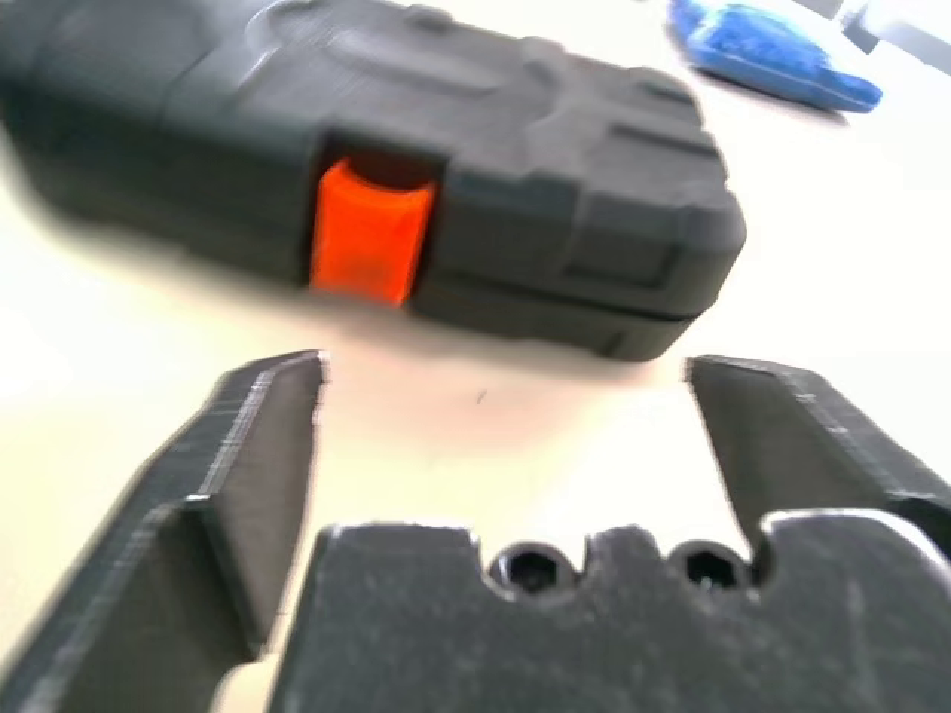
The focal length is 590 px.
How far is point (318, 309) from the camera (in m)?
0.189
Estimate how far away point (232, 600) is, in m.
0.067
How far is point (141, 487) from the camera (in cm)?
6.2
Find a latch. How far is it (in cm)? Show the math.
Location: (369, 230)
Edge pixels: (351, 295), (378, 185)
Apparent size = √((378 − 351)² + (295 − 185)²) = 113 px
Physical size ≈ 3.2 cm
Depth = focal length × physical size ÷ apparent size = 590 × 3.2 ÷ 113 = 16.7 cm
